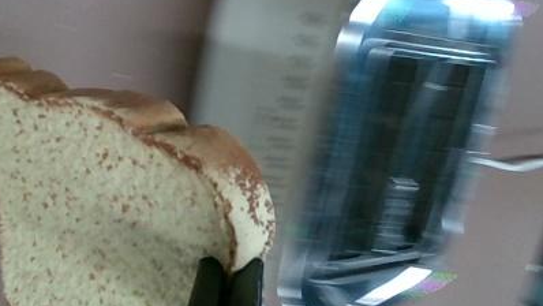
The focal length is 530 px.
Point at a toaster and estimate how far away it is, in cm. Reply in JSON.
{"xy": [354, 67], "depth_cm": 29.3}
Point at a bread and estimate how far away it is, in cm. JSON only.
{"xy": [115, 193], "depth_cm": 16.9}
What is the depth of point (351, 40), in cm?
29.0
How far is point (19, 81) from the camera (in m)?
0.189
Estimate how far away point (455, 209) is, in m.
0.396
